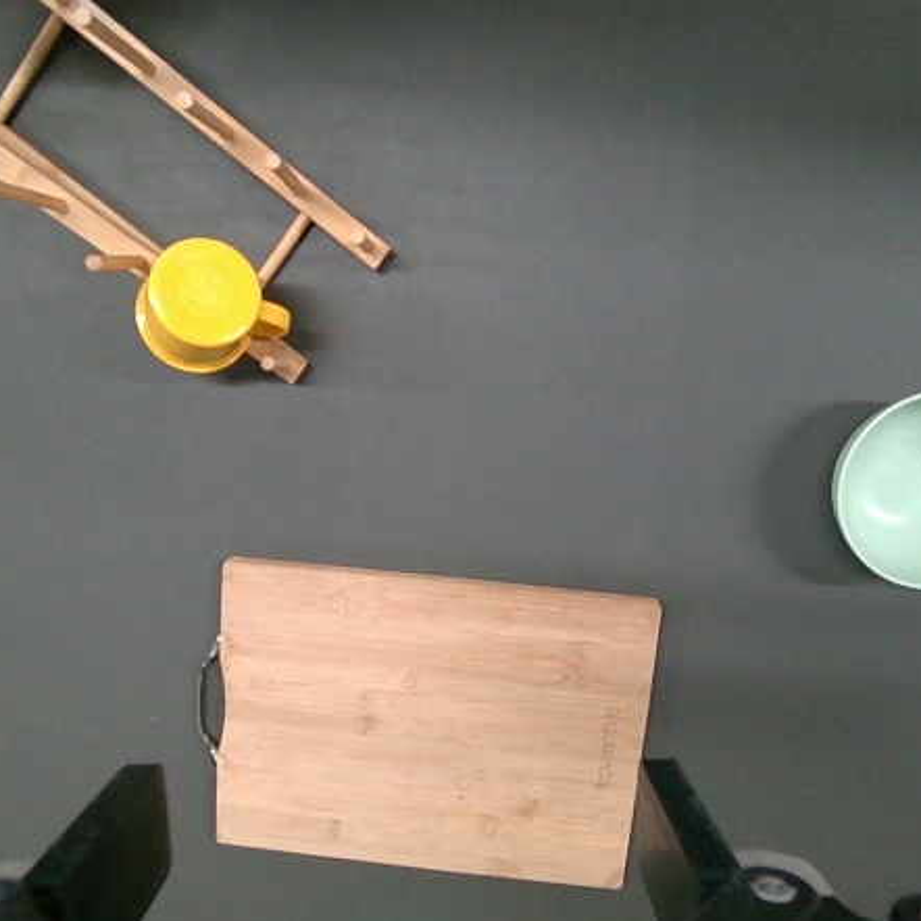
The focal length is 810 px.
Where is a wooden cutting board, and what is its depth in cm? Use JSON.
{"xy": [442, 724], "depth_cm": 62.1}
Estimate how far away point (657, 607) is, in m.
0.60
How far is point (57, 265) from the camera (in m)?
0.59
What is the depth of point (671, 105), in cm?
54.7
